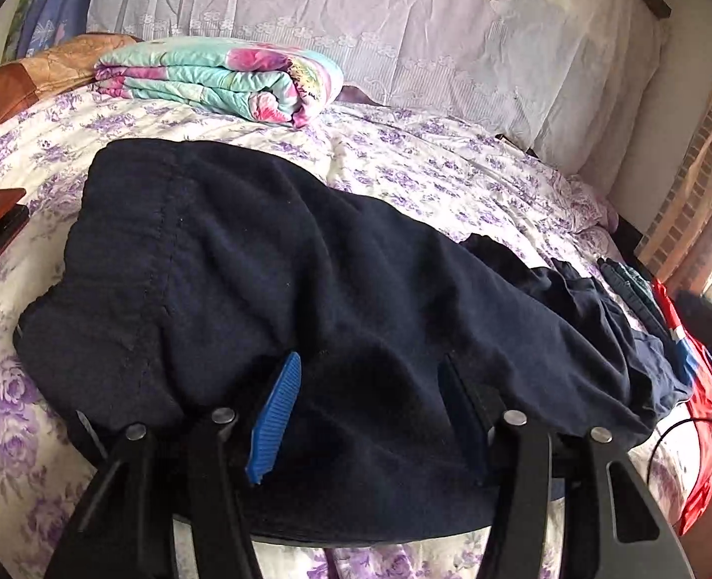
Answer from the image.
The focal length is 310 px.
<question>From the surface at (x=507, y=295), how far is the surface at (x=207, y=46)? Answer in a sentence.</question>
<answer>The 3D distance between the surface at (x=507, y=295) and the surface at (x=207, y=46) comes to 534 mm.</answer>
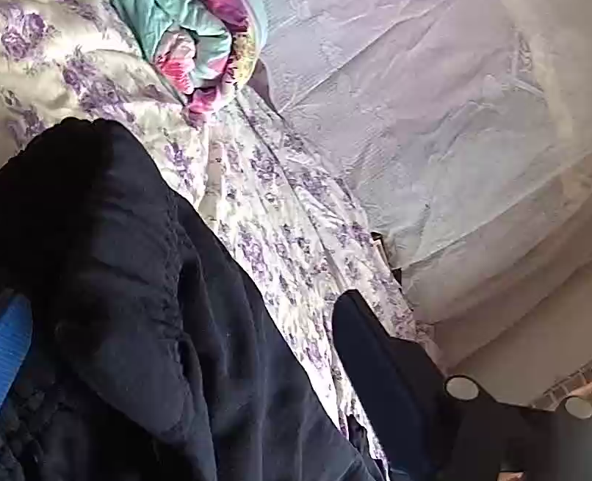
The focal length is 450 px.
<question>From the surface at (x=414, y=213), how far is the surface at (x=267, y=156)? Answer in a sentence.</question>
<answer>The 3D distance between the surface at (x=414, y=213) and the surface at (x=267, y=156) comes to 383 mm.</answer>
